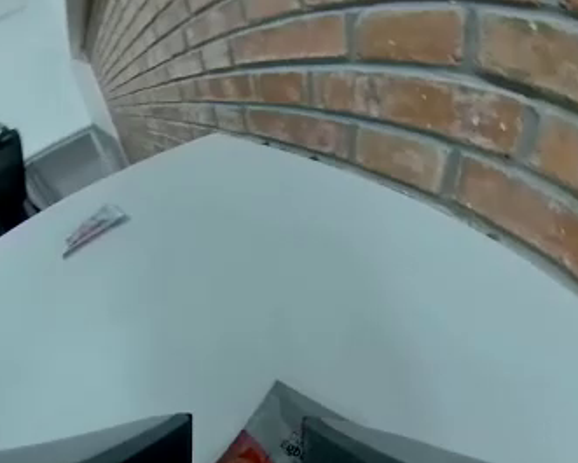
Which lies at a shorter distance from the camera: the surface at (28, 203) or the white desk at (357, 275)? Answer: The white desk at (357, 275) is closest.
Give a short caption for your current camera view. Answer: Packets on a white table by a brick wall
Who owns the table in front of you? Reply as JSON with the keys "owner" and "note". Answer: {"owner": null, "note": "The photo doesn't show who owns the table, so I can't tell."}
Which is further into the scene, the surface at (98, 240) or the surface at (88, 91)? Answer: That would be the surface at (88, 91).
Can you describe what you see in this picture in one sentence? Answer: A white tabletop beside a brick wall holds a small packet towards the left, with another grey and red packet near the gripper jaws at the bottom edge.
Along the optical axis, what's the offset from the surface at (320, 224) to the surface at (112, 74), in cm? Answer: The surface at (112, 74) is farther by 96 cm.
Which is at less depth: the surface at (74, 385) or the surface at (161, 273)? Answer: The closer one is the surface at (74, 385).
